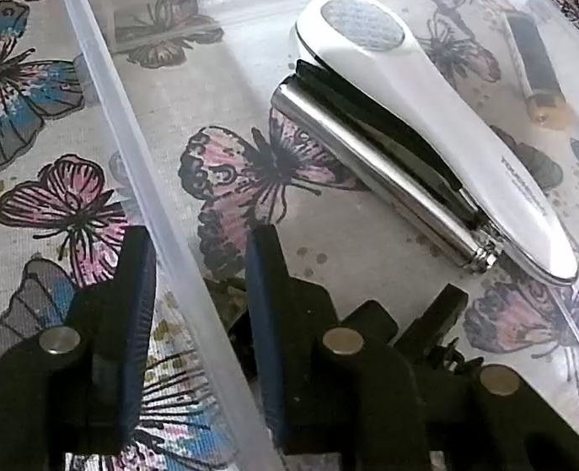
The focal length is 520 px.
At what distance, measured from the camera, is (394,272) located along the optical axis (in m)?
0.182

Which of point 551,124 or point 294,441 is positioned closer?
point 294,441

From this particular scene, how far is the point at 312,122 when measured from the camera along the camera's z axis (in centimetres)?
19.0

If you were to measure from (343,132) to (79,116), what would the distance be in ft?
0.326

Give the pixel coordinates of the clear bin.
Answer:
(404,107)

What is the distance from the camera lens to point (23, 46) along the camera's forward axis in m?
0.187

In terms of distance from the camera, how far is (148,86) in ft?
0.634

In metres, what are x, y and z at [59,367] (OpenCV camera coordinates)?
(-0.033, 0.021, 0.072)

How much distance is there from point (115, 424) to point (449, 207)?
14.1 centimetres

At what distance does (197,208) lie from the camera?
0.176 metres

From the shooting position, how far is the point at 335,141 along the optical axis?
7.43 inches

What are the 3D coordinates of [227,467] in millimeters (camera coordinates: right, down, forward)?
(-15, 70, 144)

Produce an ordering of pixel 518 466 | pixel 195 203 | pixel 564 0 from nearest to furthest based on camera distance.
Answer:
pixel 518 466, pixel 195 203, pixel 564 0

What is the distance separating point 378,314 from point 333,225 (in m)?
0.037

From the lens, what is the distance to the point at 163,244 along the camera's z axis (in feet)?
0.310

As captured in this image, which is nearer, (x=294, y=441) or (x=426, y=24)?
(x=294, y=441)

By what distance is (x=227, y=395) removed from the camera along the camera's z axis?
0.087m

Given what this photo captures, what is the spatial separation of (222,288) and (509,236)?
10.3 centimetres
